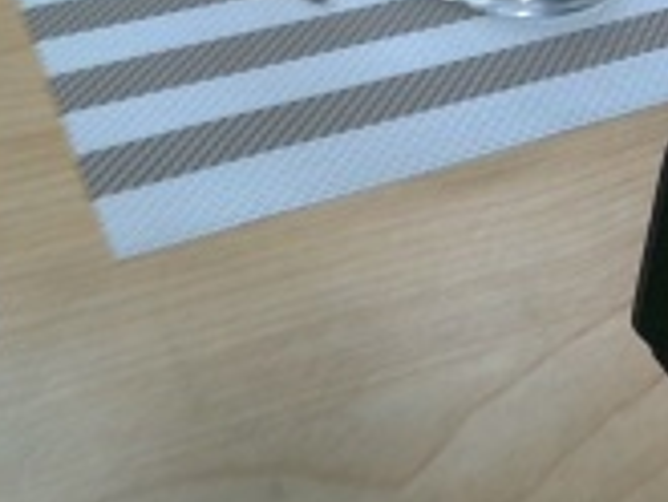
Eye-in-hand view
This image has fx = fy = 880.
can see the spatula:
No.
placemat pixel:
350,82
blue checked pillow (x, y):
Can't see any blue checked pillow.
